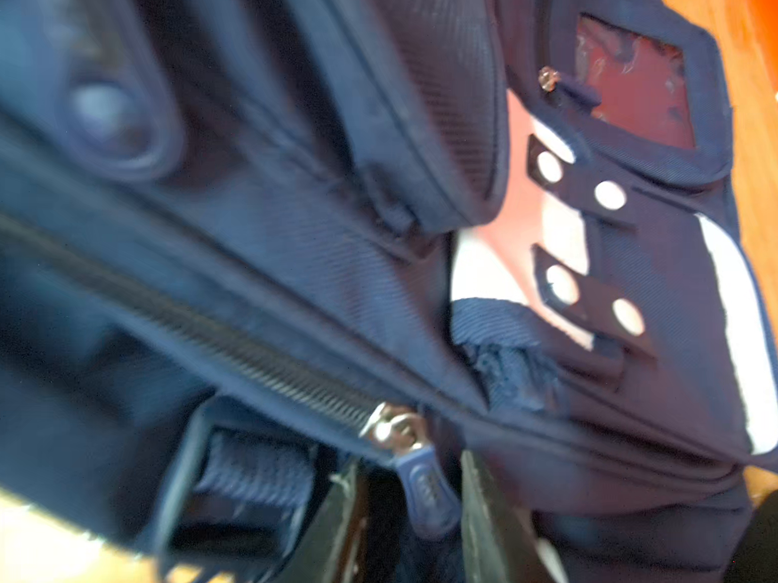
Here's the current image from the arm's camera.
Straight-line range from the fingertips to the navy-blue fabric backpack at pixel [399, 156]: 77 millimetres.
To face the zip at pixel [369, 413] head-on, the hand should translate 9 millimetres to the left and 26 millimetres up.
The range from the camera to the zip at pixel [369, 413] is 78 millimetres.
